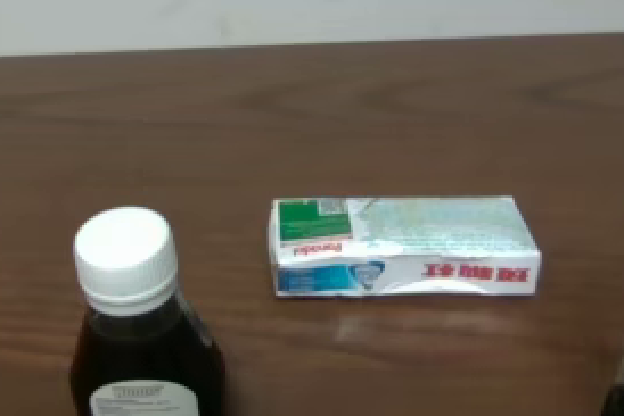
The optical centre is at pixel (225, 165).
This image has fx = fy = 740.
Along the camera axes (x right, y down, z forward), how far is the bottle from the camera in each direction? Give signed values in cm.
-2.5, 6.5, 23.2
